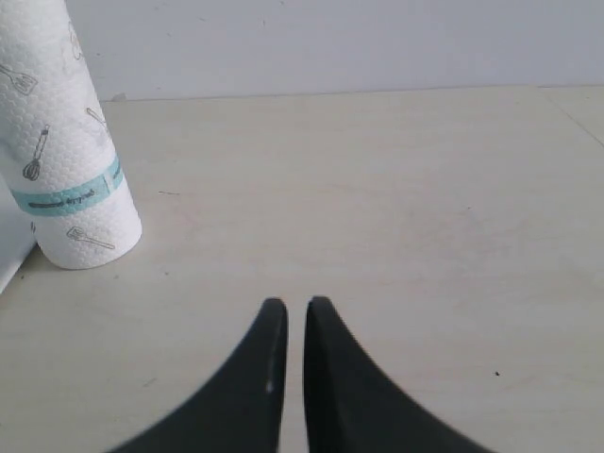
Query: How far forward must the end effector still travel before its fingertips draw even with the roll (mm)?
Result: 221
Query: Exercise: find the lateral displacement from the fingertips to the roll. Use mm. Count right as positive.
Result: -166
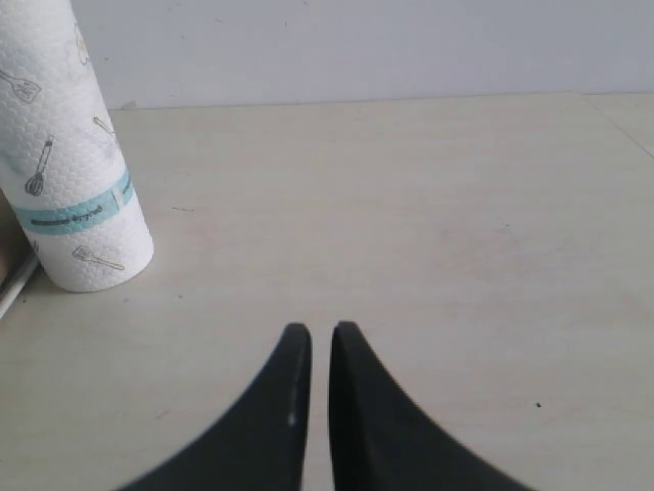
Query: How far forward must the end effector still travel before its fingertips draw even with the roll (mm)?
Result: 220
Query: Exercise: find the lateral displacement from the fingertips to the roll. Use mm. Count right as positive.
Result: -166
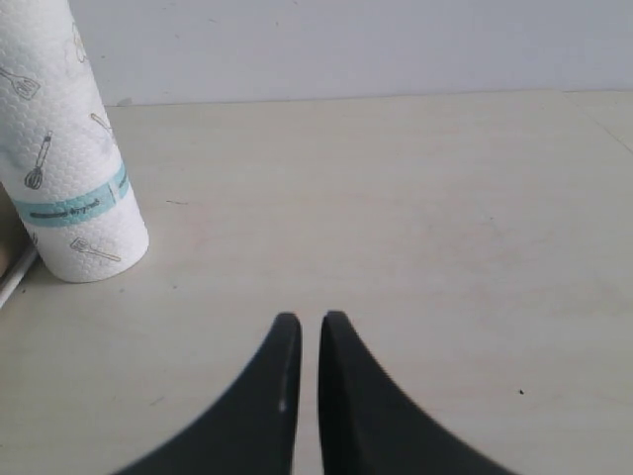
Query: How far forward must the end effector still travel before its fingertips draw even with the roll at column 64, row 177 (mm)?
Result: 220
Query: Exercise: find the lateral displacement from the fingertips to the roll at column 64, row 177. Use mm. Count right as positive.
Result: -166
